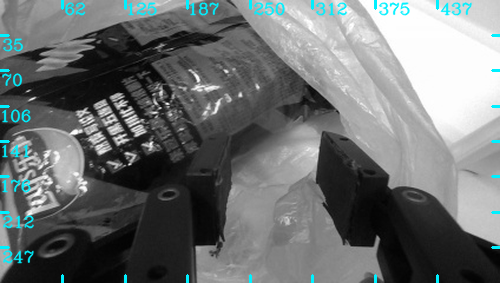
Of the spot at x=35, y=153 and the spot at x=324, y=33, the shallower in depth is the spot at x=35, y=153.
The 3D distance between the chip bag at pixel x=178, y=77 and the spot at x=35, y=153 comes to 7.7 centimetres.
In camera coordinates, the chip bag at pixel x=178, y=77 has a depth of 14.5 centimetres.
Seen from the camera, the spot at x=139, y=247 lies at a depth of 5.1 centimetres.
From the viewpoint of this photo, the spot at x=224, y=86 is 14.8 centimetres away.
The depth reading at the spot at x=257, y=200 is 17.0 centimetres.
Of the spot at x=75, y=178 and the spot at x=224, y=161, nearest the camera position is the spot at x=224, y=161.
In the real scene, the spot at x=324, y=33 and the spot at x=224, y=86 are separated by 7.0 centimetres, point to point.
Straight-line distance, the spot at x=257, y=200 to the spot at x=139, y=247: 12.4 centimetres.
